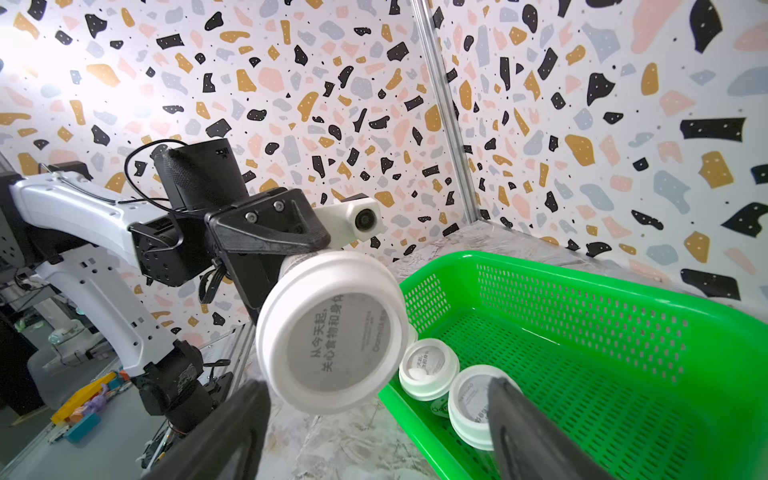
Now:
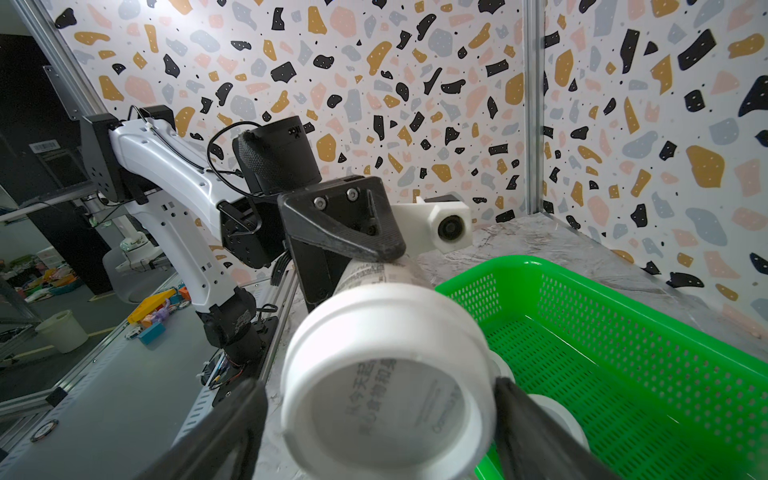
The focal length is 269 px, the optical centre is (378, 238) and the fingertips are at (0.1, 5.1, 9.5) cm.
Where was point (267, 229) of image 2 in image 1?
[194, 247]
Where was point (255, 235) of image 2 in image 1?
[176, 250]
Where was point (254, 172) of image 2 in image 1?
[177, 186]
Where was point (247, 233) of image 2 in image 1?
[166, 249]
